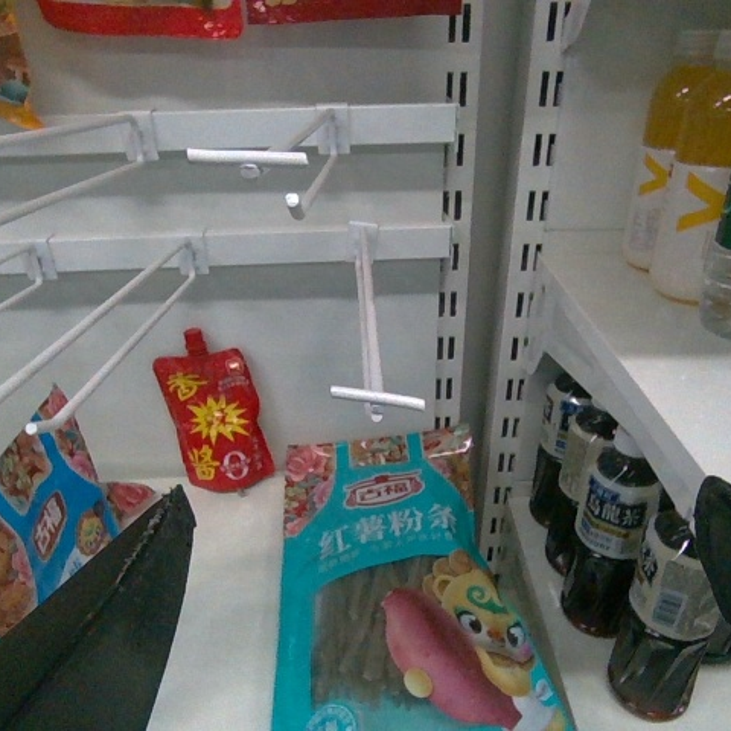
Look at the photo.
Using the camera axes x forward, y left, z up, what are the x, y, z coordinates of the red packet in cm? (60.7, 17.6, -0.5)
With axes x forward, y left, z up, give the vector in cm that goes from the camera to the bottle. (42.2, -21.7, 23.7)
